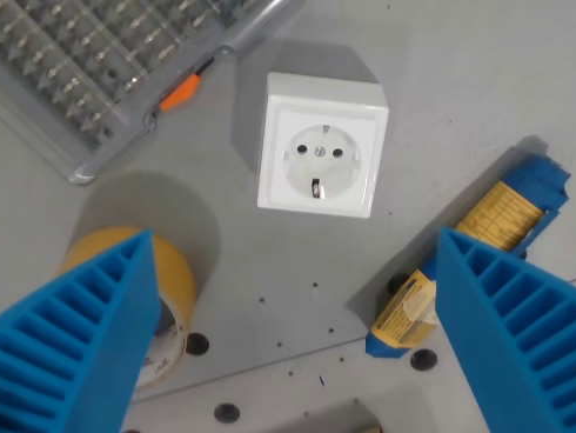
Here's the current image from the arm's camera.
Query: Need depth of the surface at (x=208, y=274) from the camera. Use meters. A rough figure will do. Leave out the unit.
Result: 0.45
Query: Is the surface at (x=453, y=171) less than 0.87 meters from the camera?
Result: Yes.
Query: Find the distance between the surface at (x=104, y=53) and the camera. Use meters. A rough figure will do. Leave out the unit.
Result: 0.37
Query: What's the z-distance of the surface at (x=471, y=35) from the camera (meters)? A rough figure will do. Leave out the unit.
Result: 0.39
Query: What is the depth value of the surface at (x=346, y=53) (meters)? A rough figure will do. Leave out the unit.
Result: 0.39
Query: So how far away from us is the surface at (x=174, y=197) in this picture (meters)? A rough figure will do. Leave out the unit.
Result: 0.42
